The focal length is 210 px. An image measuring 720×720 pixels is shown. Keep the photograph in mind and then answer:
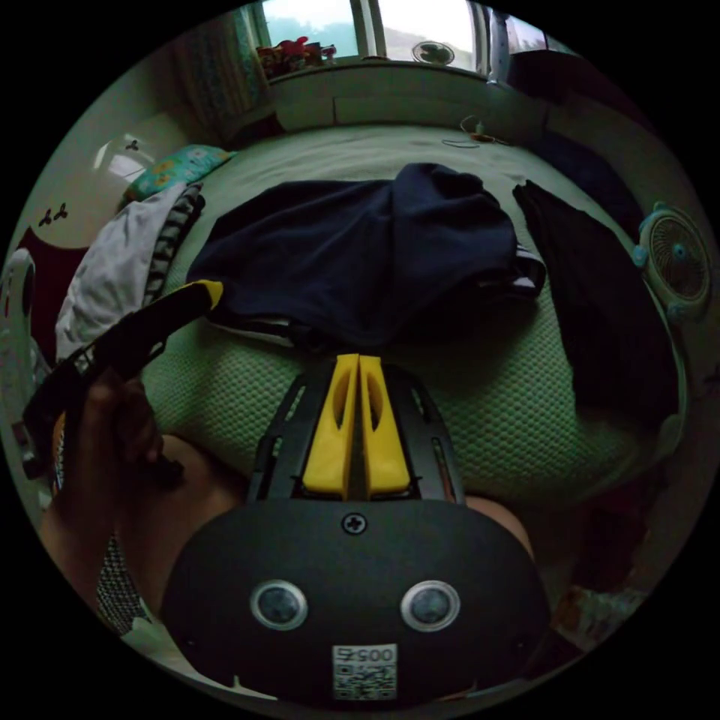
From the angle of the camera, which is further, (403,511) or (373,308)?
(373,308)

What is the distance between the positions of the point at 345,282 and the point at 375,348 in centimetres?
8.2

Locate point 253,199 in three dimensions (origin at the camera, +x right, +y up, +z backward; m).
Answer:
(-0.174, 0.266, -0.250)

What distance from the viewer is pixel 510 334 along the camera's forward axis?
0.176 meters

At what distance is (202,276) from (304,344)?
7.49 inches

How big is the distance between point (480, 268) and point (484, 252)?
2.8cm

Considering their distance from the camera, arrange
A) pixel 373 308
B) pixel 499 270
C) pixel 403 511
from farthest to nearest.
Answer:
pixel 373 308 → pixel 499 270 → pixel 403 511

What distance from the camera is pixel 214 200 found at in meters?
0.396

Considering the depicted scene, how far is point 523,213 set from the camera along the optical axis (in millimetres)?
244

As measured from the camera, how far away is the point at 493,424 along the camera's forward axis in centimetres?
15.0

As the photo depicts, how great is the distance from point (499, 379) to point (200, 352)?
32.1 cm

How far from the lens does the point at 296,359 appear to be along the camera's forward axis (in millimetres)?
192

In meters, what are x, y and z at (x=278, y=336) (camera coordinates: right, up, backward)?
(-0.079, 0.028, -0.189)

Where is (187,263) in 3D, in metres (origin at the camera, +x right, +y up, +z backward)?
(-0.326, 0.190, -0.286)

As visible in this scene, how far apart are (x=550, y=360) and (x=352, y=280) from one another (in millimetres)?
223

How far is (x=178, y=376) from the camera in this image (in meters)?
0.204

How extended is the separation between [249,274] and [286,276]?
0.054 meters

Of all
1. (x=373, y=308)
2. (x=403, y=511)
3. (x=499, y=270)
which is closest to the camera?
(x=403, y=511)

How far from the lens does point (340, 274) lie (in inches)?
8.46

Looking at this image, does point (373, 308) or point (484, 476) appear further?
point (373, 308)

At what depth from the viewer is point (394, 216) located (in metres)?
0.196

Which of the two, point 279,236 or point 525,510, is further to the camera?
point 279,236

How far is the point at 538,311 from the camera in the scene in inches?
7.20
